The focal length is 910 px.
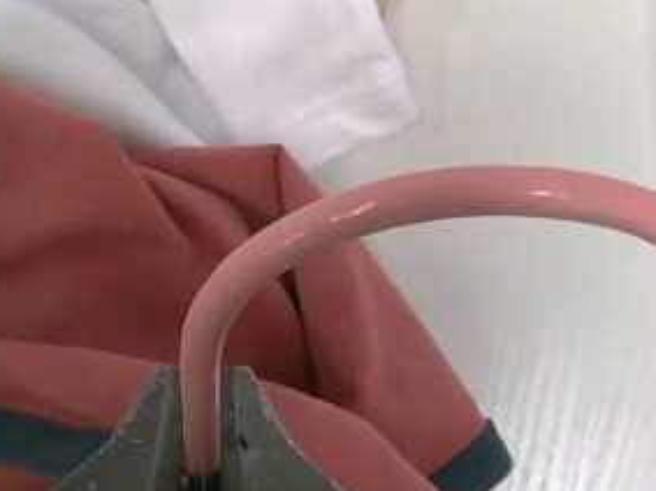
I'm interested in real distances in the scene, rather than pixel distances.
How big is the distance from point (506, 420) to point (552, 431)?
17mm

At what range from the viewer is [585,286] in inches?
13.23

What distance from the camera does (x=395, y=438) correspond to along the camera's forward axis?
0.841ft

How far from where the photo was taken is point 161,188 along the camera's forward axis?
0.26 meters

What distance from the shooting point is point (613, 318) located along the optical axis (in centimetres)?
33.5

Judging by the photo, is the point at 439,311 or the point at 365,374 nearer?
the point at 365,374

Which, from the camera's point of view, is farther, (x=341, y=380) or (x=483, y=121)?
(x=483, y=121)

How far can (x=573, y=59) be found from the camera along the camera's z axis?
344 mm

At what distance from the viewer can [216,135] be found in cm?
31.9

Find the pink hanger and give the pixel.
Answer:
[508,181]

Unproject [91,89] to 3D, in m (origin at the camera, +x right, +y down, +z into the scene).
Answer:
(-0.076, -0.050, 0.288)

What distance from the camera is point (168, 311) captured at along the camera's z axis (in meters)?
0.27

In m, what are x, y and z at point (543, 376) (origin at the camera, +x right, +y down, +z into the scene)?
(0.076, 0.047, 0.333)

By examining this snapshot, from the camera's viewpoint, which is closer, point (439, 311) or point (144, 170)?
point (144, 170)

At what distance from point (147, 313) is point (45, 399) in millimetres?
57

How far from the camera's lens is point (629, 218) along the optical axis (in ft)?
0.33

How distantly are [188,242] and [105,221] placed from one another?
2.7 cm
